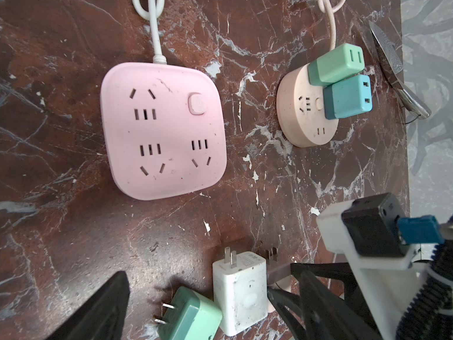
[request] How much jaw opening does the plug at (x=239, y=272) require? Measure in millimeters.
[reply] 55 millimeters
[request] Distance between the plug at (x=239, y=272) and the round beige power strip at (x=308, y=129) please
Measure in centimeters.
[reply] 17.8 centimeters
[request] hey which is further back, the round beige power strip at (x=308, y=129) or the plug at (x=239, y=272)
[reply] The round beige power strip
